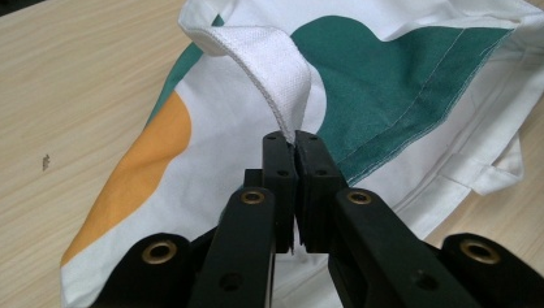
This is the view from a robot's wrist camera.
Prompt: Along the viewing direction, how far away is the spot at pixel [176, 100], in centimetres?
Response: 22.9 cm or so.

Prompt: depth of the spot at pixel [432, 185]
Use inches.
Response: Maybe 8.5 in.

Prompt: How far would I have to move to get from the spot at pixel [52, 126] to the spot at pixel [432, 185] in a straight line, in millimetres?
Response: About 335 mm.

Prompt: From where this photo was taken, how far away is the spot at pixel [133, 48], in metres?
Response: 0.309 m, roughly.

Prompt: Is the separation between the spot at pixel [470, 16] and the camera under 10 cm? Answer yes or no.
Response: no

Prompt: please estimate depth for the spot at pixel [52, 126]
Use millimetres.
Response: 261 mm, roughly.

